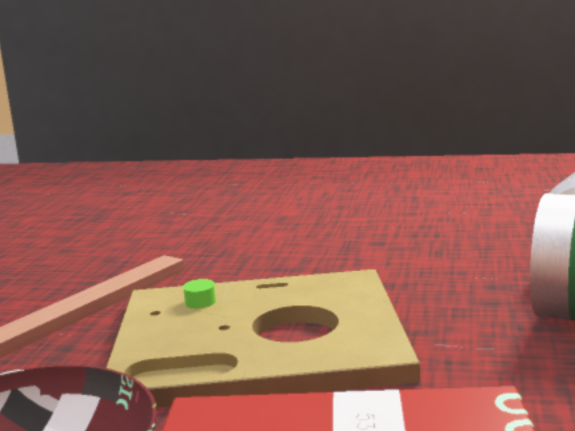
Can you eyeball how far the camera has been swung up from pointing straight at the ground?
73 deg
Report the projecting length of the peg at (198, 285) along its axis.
0.8 centimetres
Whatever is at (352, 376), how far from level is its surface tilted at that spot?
89 deg
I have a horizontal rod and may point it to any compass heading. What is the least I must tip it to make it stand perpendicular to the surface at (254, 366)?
90 deg
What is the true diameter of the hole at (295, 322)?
3.7 centimetres
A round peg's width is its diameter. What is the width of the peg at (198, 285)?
1.5 centimetres
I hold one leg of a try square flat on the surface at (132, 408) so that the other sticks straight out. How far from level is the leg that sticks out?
42 deg
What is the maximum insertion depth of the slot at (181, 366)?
0.5 centimetres
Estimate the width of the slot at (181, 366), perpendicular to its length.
1.9 centimetres
